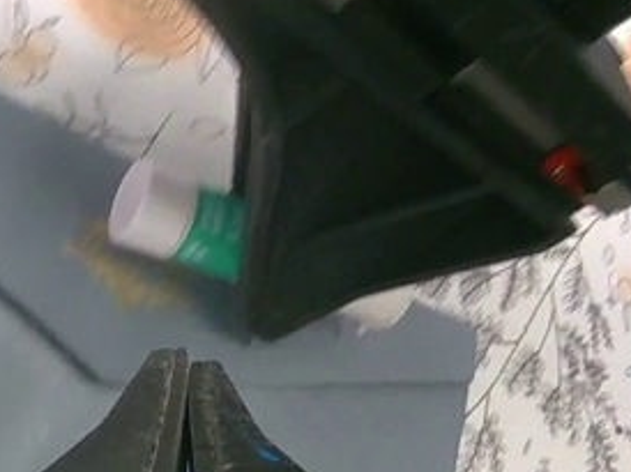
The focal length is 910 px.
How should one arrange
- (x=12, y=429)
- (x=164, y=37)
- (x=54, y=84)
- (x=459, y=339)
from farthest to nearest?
(x=459, y=339) → (x=164, y=37) → (x=54, y=84) → (x=12, y=429)

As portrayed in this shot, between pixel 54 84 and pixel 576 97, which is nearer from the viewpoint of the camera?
pixel 576 97

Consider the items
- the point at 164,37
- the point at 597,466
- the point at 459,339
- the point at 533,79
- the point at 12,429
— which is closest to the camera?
the point at 533,79

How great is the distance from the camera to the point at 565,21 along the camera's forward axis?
14.3cm

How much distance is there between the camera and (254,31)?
135 mm

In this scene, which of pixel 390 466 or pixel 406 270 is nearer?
pixel 406 270

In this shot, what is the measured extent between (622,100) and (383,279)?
69mm

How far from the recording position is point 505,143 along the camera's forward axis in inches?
6.34

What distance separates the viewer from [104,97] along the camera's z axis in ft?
0.75

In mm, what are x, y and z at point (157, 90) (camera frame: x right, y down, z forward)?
(-42, -38, 238)

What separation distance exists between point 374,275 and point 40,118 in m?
0.09

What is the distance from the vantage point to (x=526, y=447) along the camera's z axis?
0.28 metres

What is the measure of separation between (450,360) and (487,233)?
91 mm

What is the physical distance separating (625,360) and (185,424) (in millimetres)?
240

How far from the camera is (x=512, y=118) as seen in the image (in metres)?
0.16

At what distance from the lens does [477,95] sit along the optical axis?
0.495 feet

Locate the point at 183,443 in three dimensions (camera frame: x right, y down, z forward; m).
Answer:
(-0.015, 0.024, 0.102)

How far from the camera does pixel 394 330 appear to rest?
0.26 m

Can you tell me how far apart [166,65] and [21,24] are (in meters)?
0.04

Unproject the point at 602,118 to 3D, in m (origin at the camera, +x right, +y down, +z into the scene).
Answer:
(0.044, -0.018, 0.148)

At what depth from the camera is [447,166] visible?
6.76 inches

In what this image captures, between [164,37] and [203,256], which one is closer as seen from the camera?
[203,256]

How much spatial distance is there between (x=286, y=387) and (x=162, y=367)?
0.340ft
